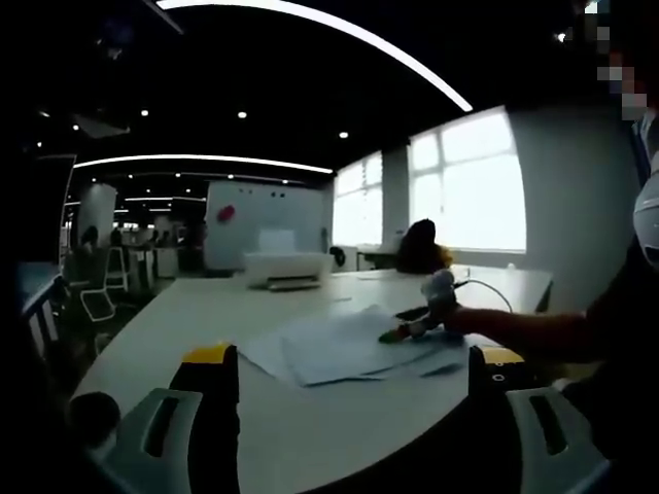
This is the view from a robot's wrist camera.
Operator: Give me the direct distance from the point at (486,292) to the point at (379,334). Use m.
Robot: 0.656 meters.
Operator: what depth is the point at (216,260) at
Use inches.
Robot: 48.1 inches.
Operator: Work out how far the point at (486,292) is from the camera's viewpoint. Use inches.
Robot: 32.1 inches.
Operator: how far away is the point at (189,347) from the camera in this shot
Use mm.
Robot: 305 millimeters.
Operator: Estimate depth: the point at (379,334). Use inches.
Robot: 18.1 inches.
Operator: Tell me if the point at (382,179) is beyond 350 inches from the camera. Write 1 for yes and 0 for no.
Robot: 0
